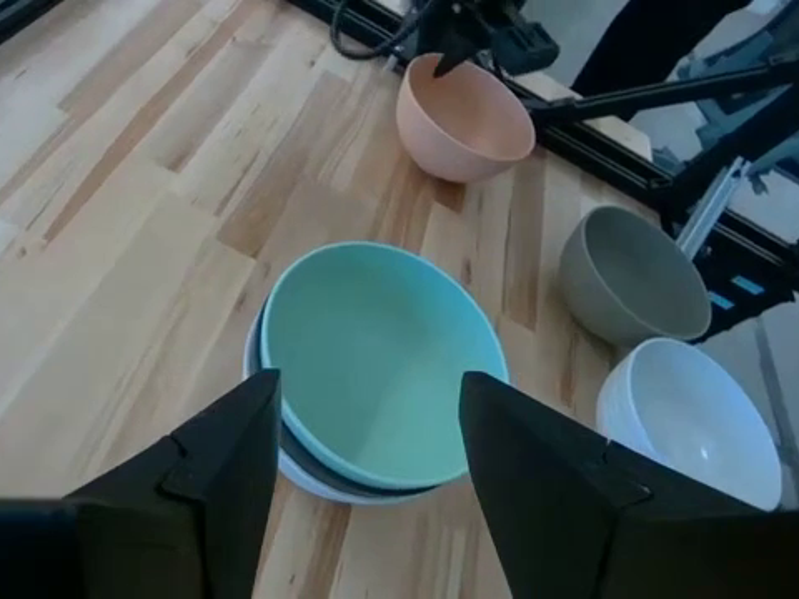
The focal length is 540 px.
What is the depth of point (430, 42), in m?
0.520
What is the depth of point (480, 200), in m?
0.595
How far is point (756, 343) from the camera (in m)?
2.228
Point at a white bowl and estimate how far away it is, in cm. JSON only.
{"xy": [678, 413], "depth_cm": 48.6}
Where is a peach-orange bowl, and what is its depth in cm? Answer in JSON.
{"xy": [463, 100], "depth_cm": 60.1}
